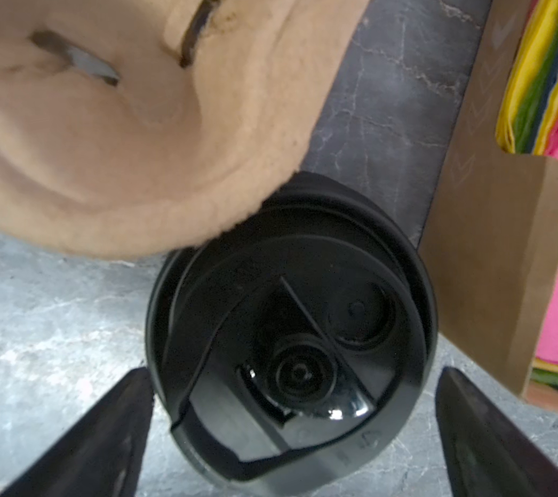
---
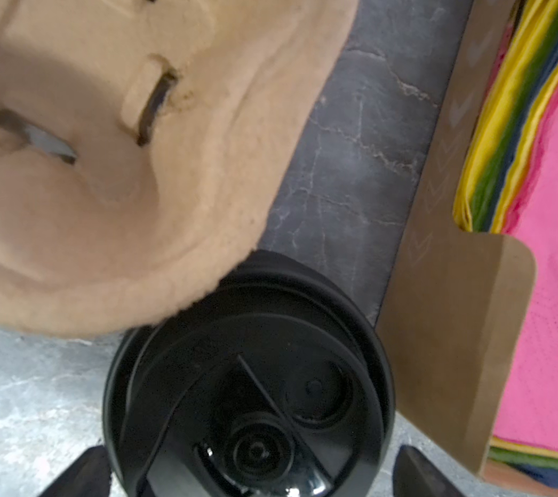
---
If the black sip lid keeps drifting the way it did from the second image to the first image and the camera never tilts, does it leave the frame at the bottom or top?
Top
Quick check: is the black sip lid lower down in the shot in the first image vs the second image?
No
